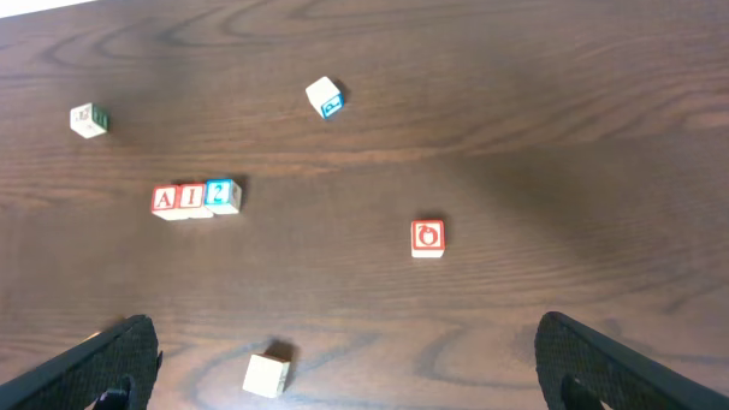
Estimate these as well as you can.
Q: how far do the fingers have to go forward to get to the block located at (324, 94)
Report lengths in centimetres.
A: about 39.0 centimetres
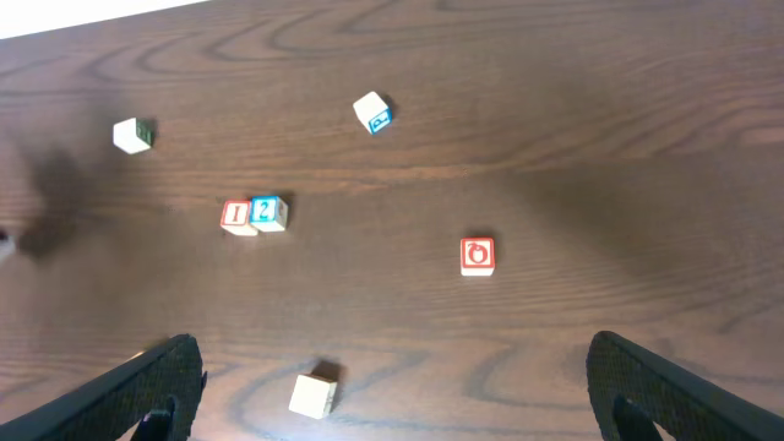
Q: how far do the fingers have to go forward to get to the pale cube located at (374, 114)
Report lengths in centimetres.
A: about 38.6 centimetres
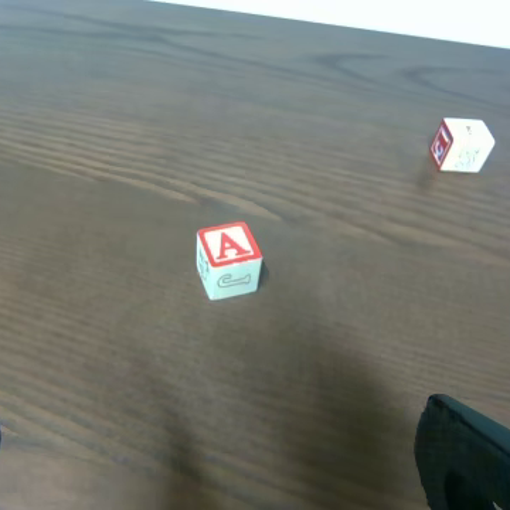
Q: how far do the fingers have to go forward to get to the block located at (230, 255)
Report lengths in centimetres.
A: about 15.6 centimetres
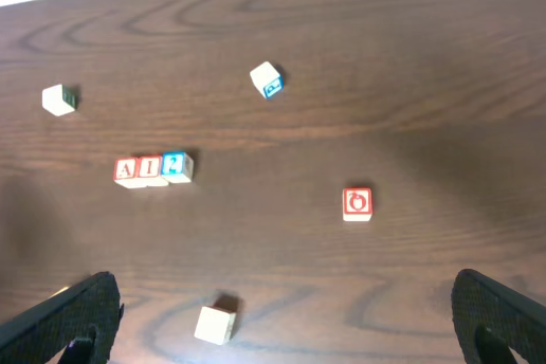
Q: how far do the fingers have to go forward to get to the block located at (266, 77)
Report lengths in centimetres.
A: about 38.9 centimetres
